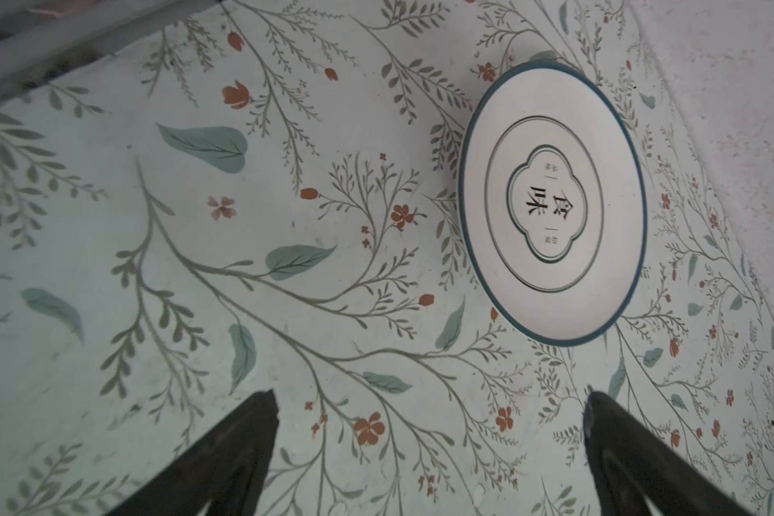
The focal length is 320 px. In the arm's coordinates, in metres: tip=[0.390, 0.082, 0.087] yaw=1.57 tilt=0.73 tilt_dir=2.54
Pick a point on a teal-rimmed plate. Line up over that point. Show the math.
Teal-rimmed plate: at (553, 213)
Going straight down, the gripper lands at: (363, 345)
Offset right in the image ≈ 0.129 m
Offset up in the image ≈ 0.072 m
Image right, in the arm's axes = (cos(yaw), sin(yaw)) = (cos(1.57), sin(1.57)) = (0.001, 1.000)
Image up, in the arm's axes = (-sin(yaw), cos(yaw)) = (-1.000, 0.001)
Move = offset right * image right + offset up * image up = 0.129 * (0.001, 1.000) + 0.072 * (-1.000, 0.001) = (-0.072, 0.129) m
Target = tip + move = (0.390, 0.082) + (-0.072, 0.129) = (0.318, 0.211) m
Length of the move = sqrt((-0.072)^2 + 0.129^2) = 0.148 m
Lined up before the move (within 0.02 m)? 0.148 >= 0.02, so no
